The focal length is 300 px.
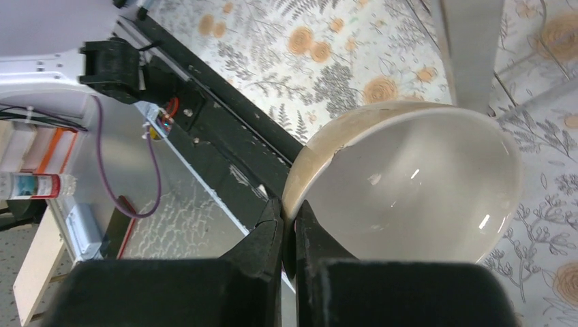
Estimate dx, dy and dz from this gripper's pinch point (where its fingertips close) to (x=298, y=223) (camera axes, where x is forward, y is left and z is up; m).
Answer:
(-0.043, -0.003, -0.002)

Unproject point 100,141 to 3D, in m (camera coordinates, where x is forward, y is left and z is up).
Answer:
(0.712, 0.466, 0.062)

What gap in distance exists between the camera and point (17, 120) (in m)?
0.686

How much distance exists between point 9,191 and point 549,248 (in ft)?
3.131

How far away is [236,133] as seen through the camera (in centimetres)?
47.2

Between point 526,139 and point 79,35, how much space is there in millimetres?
865

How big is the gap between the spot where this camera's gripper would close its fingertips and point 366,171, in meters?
0.055

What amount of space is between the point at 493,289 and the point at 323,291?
0.060 ft

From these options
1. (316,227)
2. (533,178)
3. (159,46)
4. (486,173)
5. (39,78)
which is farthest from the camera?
(159,46)

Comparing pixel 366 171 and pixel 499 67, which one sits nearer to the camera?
pixel 366 171

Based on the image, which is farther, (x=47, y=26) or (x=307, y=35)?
(x=47, y=26)

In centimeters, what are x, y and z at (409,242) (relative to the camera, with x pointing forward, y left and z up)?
(17.9, -7.2, -4.6)

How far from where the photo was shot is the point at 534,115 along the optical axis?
273 mm

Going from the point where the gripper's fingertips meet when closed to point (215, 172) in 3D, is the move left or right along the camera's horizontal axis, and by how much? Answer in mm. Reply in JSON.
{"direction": "left", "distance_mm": 125}

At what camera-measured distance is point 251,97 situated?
460mm

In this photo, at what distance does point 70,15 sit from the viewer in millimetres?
644

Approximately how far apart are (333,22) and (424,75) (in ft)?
0.476

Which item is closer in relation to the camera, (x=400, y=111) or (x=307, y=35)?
(x=400, y=111)

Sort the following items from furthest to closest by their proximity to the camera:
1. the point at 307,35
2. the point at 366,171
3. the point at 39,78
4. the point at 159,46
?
the point at 159,46 > the point at 39,78 > the point at 307,35 > the point at 366,171

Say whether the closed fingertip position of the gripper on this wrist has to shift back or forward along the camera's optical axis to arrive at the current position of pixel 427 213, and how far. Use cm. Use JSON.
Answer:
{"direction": "forward", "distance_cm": 2.7}

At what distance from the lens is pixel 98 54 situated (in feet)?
1.456

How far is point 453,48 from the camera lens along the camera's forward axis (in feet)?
0.367

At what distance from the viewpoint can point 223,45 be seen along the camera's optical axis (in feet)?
1.648

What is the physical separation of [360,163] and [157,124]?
52.8 cm

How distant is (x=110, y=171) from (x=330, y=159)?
0.719 m

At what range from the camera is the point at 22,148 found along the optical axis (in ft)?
2.427

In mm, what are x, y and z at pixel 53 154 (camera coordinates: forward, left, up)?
(791, 647, 32)
